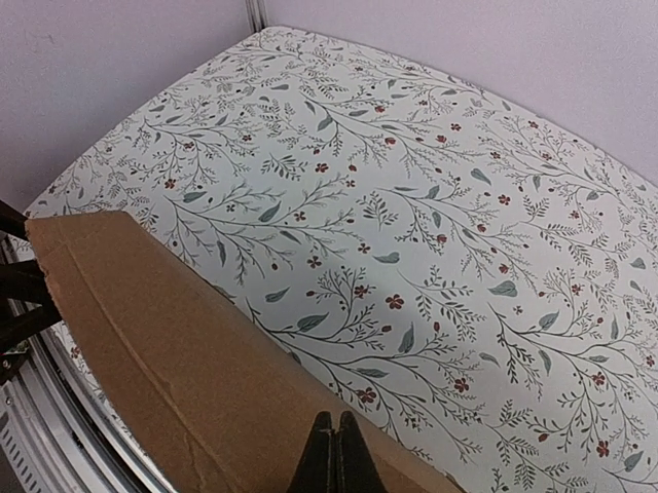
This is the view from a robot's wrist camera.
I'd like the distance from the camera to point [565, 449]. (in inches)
About 9.6 inches from the camera.
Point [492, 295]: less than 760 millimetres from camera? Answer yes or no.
yes
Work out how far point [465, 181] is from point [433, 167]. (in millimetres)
45 millimetres or so.
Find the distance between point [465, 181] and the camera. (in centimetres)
The camera is 41.8 centimetres from point [465, 181].
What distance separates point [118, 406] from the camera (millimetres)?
94 millimetres or so.
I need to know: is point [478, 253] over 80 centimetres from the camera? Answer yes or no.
no
